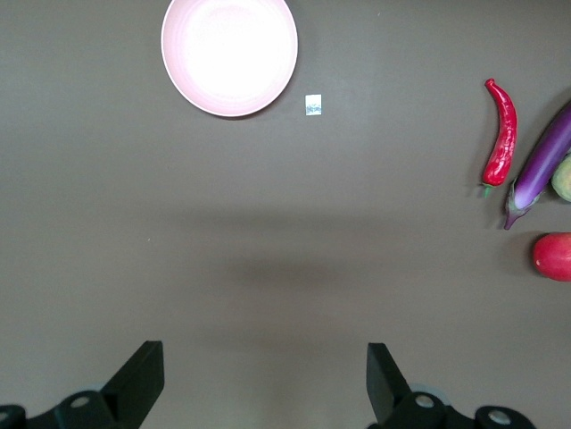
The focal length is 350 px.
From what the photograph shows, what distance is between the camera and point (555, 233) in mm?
561

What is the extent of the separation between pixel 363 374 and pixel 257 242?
0.31 metres

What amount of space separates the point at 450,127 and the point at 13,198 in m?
0.72

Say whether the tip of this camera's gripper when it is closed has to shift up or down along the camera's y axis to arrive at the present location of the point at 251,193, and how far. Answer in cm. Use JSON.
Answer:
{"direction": "up", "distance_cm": 10.2}

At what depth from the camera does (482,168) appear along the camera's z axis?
0.55 metres

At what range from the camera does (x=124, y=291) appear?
601mm

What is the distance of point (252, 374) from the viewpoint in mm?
627

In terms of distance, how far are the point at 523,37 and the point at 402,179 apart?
0.27 metres

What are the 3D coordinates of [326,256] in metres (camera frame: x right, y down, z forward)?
(0.065, 0.064, 0.580)

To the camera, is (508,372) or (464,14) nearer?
(464,14)

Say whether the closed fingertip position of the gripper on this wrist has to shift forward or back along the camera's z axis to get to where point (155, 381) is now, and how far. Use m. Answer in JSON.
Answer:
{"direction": "back", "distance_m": 0.021}

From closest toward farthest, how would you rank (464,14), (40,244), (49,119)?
(464,14), (49,119), (40,244)

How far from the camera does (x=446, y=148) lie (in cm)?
54.1

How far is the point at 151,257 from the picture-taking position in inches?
23.13

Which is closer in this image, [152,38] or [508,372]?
[152,38]

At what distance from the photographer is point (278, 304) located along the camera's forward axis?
599 mm

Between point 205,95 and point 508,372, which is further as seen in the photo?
point 508,372

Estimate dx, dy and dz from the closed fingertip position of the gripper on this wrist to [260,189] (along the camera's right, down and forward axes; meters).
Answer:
(-0.035, -0.110, 0.395)

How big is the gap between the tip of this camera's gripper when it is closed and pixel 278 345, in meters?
0.48

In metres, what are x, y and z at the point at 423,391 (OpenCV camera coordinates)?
(0.246, 0.314, 0.625)

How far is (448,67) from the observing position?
518 mm

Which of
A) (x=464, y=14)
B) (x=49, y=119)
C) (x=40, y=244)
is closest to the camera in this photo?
(x=464, y=14)

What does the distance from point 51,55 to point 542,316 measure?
0.91 meters

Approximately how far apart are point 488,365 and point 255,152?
0.55 metres

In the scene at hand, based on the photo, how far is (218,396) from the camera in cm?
63.8

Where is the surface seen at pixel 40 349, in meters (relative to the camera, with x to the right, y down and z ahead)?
(-0.454, 0.241, 0.628)

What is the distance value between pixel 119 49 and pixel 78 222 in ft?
0.94
